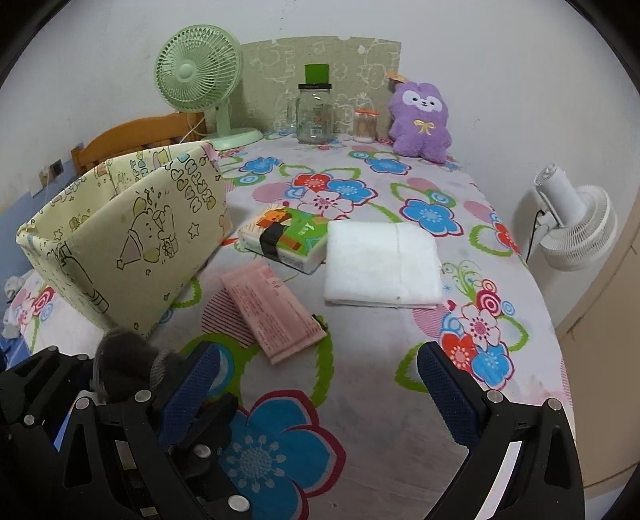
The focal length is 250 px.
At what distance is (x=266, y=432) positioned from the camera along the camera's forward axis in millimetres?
110

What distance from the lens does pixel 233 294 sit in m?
0.17

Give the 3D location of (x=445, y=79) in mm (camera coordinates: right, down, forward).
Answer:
(312, -476, 401)

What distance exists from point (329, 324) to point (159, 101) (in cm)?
90.2

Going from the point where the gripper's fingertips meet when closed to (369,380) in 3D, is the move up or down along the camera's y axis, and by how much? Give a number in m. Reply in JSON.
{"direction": "down", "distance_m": 0.026}

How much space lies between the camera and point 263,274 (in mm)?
183

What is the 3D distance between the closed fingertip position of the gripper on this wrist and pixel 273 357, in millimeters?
33

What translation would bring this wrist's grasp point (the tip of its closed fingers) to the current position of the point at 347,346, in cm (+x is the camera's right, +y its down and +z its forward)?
(1.7, 0.9, 2.1)

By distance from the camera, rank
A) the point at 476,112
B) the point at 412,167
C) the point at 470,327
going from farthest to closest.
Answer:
1. the point at 476,112
2. the point at 412,167
3. the point at 470,327

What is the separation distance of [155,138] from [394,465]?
98.0 centimetres

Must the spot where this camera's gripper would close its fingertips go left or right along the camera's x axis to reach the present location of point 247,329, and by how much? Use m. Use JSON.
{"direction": "left", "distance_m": 0.049}

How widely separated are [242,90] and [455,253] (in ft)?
2.22

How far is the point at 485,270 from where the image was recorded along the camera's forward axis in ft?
0.66

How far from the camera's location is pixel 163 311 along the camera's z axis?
0.16 m

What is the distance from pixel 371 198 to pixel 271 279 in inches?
7.14

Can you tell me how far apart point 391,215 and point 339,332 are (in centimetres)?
16.5

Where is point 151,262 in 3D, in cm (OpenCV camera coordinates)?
(-11.1, -0.8, 13.6)

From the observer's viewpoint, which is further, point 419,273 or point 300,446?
point 419,273

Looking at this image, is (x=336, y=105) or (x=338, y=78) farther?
(x=336, y=105)

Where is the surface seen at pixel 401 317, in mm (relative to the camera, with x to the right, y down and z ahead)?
(59, 31, 166)

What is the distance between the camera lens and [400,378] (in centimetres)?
13.4

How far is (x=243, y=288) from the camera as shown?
6.84 inches

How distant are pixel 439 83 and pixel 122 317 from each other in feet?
2.34

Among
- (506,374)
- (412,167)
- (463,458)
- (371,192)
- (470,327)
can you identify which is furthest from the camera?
(412,167)

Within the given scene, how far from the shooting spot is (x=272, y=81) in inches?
19.68

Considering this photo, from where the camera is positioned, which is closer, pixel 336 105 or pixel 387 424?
pixel 387 424

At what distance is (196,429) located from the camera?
3.32 inches
